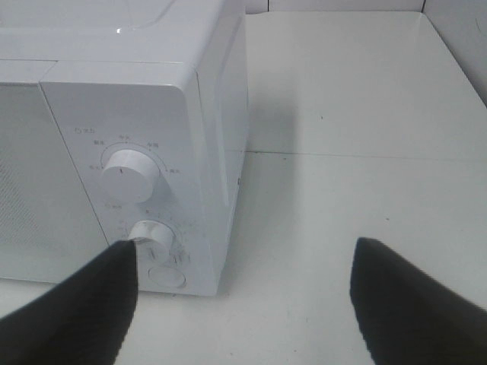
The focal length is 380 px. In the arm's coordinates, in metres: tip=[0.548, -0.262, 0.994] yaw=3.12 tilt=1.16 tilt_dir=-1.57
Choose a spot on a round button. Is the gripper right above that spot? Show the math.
Round button: pixel (131, 172)
Spot straight below the gripper: below the image
Gap right in the image: about -0.076 m
Gap up in the image: about 0.118 m
Image right, in the arm's axes = (cos(yaw), sin(yaw)) = (cos(3.12), sin(3.12)) = (-1.000, 0.022)
Image up, in the arm's axes = (-sin(yaw), cos(yaw)) = (-0.022, -1.000)
Move = gap right * image right + gap up * image up = -0.076 * (-1.000, 0.022) + 0.118 * (-0.022, -1.000) = (0.073, -0.120) m
Target = tip + move = (0.548, -0.262) + (0.073, -0.120) = (0.621, -0.382) m
Length of the move = sqrt(0.073^2 + (-0.120)^2) = 0.140 m
Lined up (within 0.02 m)? 0.140 >= 0.02, so no
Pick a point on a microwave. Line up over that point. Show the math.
Microwave: pixel (124, 100)
Spot straight below the gripper: below the image
Gap right in the image: about -0.075 m
Gap up in the image: about 0.138 m
Image right, in the arm's axes = (cos(yaw), sin(yaw)) = (cos(3.12), sin(3.12)) = (-1.000, 0.022)
Image up, in the arm's axes = (-sin(yaw), cos(yaw)) = (-0.022, -1.000)
Move = gap right * image right + gap up * image up = -0.075 * (-1.000, 0.022) + 0.138 * (-0.022, -1.000) = (0.072, -0.140) m
Target = tip + move = (0.548, -0.262) + (0.072, -0.140) = (0.620, -0.402) m
Length of the move = sqrt(0.072^2 + (-0.140)^2) = 0.157 m
Lined up to begin with (within 0.02 m)? 0.157 >= 0.02, so no
